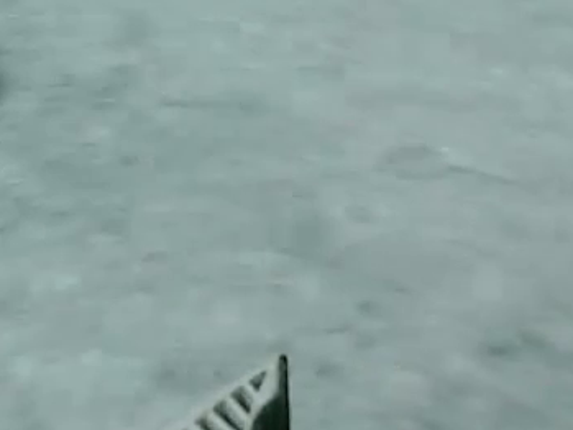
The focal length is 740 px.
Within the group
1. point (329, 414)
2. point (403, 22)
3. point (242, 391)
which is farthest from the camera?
point (403, 22)

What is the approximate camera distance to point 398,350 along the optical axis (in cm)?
16.9

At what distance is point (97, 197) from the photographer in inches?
7.30

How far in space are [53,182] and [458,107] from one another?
108 mm

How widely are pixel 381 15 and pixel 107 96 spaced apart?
83 millimetres

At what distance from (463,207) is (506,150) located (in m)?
0.02

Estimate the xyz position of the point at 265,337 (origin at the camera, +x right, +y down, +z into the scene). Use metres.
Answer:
(-0.005, 0.028, 0.169)

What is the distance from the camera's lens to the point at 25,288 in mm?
173

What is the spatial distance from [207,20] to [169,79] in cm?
2.5

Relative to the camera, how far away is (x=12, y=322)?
0.556 feet

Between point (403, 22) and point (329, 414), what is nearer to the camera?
point (329, 414)

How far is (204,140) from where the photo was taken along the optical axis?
19.5 cm

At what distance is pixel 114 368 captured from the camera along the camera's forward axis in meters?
0.17

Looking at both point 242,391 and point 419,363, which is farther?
point 419,363

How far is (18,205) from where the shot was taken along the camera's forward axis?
0.18m

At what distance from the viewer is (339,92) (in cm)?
20.5

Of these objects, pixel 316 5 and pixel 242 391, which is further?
pixel 316 5

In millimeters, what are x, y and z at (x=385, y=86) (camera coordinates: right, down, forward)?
(27, -36, 207)

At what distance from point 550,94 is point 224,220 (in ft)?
0.33

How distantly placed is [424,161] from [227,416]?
0.10 m

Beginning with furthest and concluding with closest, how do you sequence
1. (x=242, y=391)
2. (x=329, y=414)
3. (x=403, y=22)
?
1. (x=403, y=22)
2. (x=329, y=414)
3. (x=242, y=391)

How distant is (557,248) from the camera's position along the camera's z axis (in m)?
0.18

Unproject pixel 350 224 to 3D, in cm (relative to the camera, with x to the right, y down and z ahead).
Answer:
(1.6, 0.2, 18.3)
